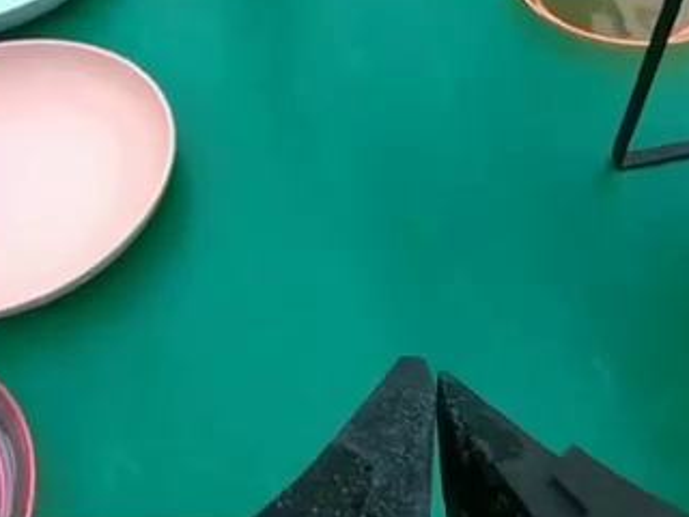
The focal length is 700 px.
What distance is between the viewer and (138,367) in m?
0.325

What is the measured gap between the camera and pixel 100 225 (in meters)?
0.361

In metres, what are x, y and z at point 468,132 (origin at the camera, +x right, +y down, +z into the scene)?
(0.070, -0.071, 0.397)

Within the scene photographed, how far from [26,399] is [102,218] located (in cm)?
9.8

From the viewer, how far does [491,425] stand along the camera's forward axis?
80mm

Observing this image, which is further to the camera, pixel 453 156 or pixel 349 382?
pixel 453 156

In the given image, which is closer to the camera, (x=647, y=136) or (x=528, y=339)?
(x=528, y=339)

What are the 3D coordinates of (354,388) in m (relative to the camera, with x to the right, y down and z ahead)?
(0.004, 0.059, 0.316)

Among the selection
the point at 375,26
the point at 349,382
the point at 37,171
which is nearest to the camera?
the point at 349,382

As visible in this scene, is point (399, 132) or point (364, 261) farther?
point (399, 132)

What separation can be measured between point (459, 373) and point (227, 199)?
0.505 ft

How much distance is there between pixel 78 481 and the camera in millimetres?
297

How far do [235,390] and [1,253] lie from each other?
14.5 centimetres

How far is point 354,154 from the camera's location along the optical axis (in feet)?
1.285

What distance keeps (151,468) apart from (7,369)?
88mm

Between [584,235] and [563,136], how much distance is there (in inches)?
2.68

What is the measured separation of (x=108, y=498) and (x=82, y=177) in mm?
174

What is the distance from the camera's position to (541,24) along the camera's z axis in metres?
0.445

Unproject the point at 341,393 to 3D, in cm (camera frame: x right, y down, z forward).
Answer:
(-0.1, 6.0, 31.5)

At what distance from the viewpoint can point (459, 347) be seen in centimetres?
32.5

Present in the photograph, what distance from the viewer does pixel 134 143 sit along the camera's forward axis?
388mm

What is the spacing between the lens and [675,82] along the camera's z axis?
413 millimetres

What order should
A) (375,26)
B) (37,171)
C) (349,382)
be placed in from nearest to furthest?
(349,382) → (37,171) → (375,26)
